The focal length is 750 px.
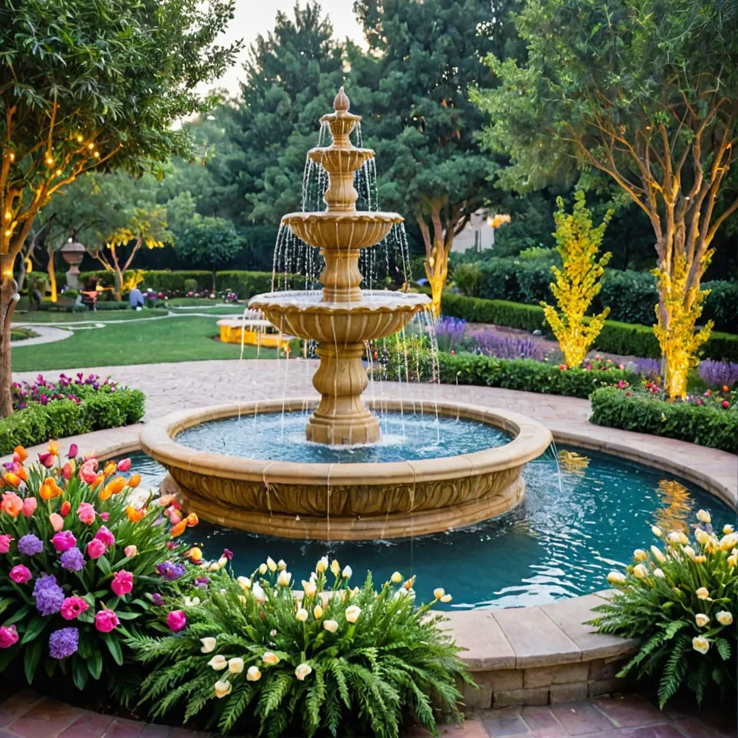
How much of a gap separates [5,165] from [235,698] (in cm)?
837

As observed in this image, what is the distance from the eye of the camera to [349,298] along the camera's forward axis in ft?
26.6

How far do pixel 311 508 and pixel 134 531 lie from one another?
2257 millimetres

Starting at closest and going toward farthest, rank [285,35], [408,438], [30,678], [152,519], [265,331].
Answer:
[30,678] → [152,519] → [408,438] → [265,331] → [285,35]

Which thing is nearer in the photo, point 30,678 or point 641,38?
point 30,678

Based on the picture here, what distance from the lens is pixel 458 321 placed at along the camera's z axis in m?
19.0

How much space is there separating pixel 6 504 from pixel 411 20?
25.0 m

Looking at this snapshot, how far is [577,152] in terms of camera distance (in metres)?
15.1

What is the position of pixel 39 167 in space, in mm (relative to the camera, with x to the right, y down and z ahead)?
(-4713, -2892, 10750)

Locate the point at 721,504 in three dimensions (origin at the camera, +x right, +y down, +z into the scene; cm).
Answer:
(353, 136, 750)

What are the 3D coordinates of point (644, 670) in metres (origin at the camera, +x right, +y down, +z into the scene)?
(1.49, 1.63, 4.05)

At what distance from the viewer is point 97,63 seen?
8.24 m

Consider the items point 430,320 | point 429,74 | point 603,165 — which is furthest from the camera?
point 429,74

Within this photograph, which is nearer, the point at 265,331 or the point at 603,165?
the point at 603,165

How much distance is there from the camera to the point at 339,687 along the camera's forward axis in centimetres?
347

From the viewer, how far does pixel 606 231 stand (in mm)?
26422

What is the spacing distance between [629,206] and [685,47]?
13572 millimetres

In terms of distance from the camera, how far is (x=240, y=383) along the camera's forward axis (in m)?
14.6

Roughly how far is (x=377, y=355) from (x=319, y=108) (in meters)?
16.1

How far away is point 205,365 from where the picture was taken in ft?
56.5

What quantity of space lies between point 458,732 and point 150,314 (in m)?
27.0

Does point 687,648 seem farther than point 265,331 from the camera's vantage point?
No

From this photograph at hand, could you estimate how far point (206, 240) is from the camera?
3912 cm
